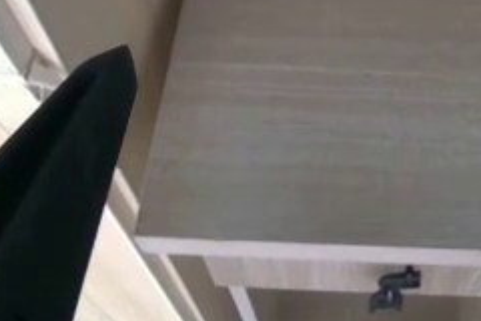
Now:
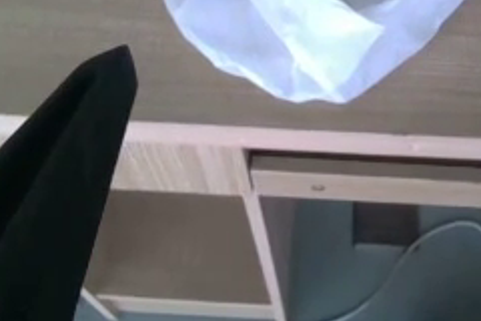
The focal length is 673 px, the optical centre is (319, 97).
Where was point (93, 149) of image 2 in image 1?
on the gripper
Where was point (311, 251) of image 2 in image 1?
hidden
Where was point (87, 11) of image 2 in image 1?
[446, 117]
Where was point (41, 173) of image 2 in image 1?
on the gripper
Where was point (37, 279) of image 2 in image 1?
on the gripper
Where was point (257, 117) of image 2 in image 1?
out of view
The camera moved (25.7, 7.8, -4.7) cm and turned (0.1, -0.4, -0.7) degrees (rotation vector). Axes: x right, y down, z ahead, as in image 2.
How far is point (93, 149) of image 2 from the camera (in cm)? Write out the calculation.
In image 1: it moves with the camera, so can't triangulate
Estimated depth ~ 10.4 cm
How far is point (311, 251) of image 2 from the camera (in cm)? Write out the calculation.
In image 1: hidden, so can't triangulate
Estimated depth ~ 110.8 cm
